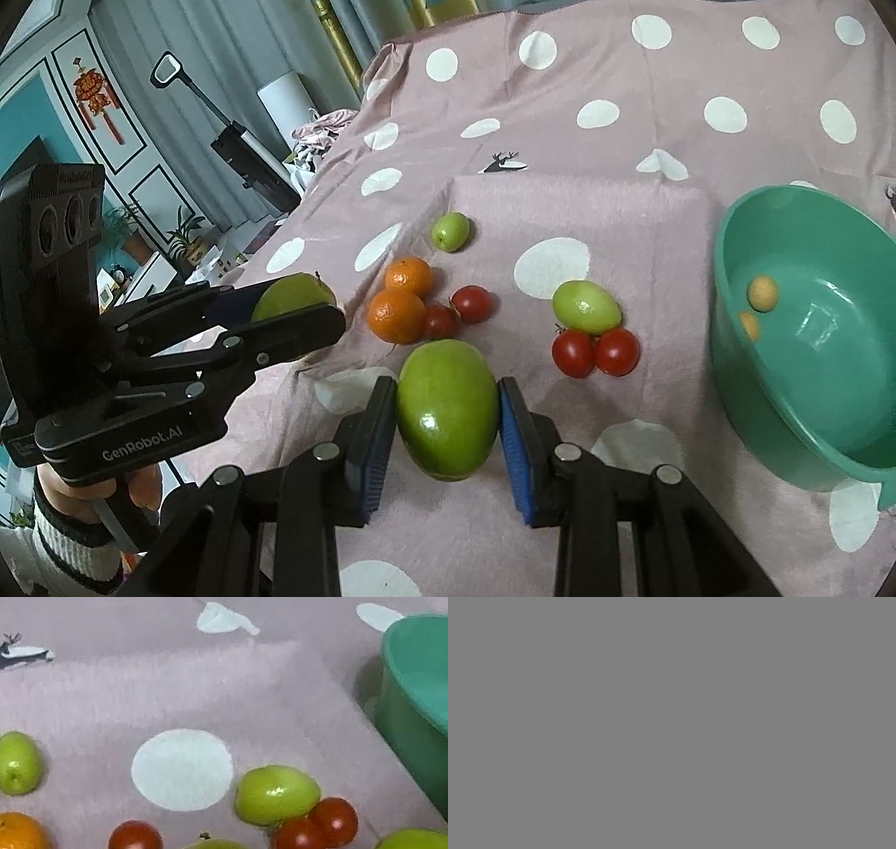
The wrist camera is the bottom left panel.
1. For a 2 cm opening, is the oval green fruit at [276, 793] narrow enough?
no
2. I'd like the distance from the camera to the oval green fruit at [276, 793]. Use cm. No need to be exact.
27 cm
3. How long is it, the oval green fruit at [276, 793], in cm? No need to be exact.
5 cm
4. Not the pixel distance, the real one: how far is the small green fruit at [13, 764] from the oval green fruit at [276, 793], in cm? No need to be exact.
16 cm
